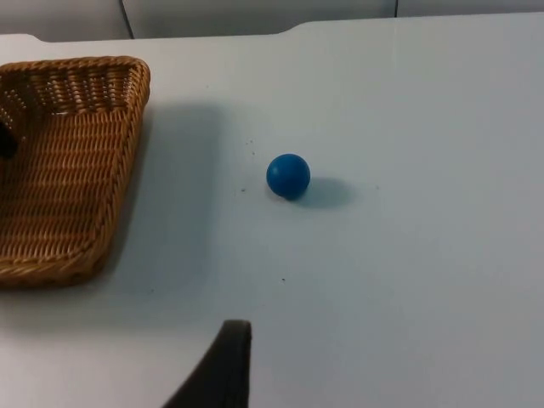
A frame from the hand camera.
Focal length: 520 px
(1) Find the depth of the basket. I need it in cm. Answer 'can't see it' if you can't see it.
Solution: 62
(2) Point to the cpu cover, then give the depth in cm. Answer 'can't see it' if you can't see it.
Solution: can't see it
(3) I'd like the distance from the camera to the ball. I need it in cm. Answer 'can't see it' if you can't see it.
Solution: 51
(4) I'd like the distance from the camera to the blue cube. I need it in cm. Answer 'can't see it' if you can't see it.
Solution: can't see it
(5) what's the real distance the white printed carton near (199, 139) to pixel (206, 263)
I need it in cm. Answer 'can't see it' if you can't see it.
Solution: can't see it
